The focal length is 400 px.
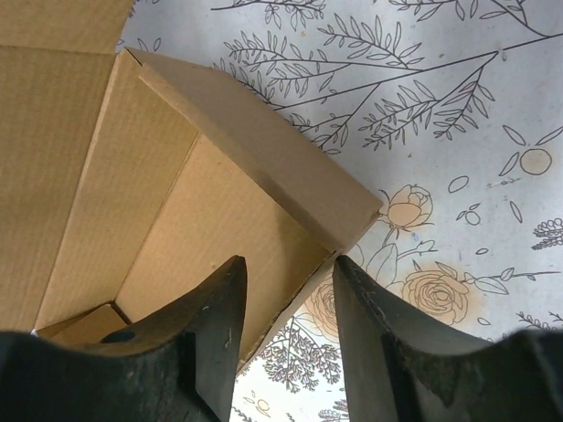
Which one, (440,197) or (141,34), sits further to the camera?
(141,34)

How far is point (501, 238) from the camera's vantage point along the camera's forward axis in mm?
143

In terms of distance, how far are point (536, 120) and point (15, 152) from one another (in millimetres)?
175

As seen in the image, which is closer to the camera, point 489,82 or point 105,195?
point 489,82

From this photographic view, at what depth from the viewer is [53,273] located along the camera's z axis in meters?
0.189

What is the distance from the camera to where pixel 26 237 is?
0.163m

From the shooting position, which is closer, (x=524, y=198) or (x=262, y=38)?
(x=524, y=198)

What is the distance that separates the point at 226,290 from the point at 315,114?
0.290 feet

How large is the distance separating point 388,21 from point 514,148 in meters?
0.063

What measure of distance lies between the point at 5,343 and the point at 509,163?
0.483 feet

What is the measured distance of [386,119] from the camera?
15.1 centimetres

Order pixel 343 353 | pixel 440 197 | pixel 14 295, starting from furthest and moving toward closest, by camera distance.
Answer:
pixel 14 295, pixel 440 197, pixel 343 353

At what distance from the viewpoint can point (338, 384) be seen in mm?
197

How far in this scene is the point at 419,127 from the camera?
0.146m

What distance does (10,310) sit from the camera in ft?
0.600

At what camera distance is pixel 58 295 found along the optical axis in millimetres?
202

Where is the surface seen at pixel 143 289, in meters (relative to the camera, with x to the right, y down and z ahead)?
(-0.081, 0.046, 0.234)

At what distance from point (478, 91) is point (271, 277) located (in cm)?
11.8

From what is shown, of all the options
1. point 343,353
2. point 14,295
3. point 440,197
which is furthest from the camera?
point 14,295

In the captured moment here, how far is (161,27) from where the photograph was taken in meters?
0.189

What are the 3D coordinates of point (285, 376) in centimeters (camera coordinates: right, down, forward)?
(0.2, 9.0, 21.3)

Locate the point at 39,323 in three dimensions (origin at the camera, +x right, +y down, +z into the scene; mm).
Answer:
(-125, 58, 204)

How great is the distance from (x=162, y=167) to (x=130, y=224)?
0.124ft
